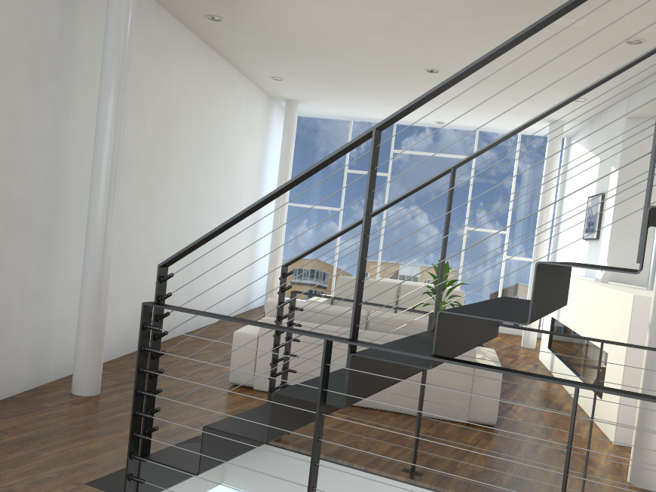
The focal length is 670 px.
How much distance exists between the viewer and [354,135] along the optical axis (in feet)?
27.7

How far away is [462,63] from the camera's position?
5.21 meters

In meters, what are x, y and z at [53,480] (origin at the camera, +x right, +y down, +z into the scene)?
(-1.00, 0.86, 2.40)

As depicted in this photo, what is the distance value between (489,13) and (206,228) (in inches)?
119

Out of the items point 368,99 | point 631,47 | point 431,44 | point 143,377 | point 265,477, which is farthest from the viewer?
point 368,99

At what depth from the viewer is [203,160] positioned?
5.67 metres

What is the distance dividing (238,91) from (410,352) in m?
4.99

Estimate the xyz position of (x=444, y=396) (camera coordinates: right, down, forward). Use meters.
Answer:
(0.67, 0.87, 3.83)

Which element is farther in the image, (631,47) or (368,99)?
(368,99)

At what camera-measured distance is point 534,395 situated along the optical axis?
479cm

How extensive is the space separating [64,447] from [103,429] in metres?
0.28

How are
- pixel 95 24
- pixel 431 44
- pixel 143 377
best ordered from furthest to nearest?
1. pixel 431 44
2. pixel 95 24
3. pixel 143 377

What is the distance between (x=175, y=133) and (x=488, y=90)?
110 inches

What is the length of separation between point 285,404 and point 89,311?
1.75 metres

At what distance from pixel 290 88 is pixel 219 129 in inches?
47.2

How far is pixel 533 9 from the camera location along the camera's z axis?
3.89m

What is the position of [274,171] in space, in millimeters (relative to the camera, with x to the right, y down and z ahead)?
(-640, -896, 8050)

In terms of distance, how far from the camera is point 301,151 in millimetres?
8543

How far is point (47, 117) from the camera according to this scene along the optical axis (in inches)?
134

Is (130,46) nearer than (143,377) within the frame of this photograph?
No

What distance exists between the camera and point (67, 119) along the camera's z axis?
11.8 ft

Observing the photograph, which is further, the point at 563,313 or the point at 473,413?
the point at 563,313

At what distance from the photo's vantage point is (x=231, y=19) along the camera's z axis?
4.72 metres
